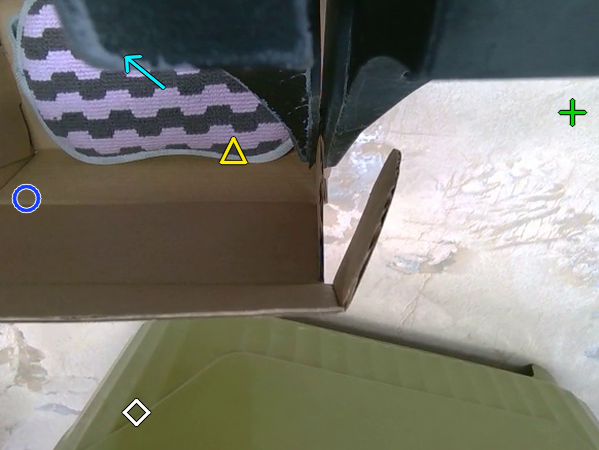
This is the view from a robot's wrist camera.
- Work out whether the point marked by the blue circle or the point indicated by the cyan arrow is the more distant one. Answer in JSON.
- {"estimate": "point marked by the blue circle"}
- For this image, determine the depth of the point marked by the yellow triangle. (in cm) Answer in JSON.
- {"estimate_cm": 21.0}
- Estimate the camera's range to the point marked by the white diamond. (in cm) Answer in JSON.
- {"estimate_cm": 18.6}
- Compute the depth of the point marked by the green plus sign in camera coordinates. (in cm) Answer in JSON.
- {"estimate_cm": 21.5}
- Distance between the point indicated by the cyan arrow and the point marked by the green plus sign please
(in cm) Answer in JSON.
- {"estimate_cm": 24.8}
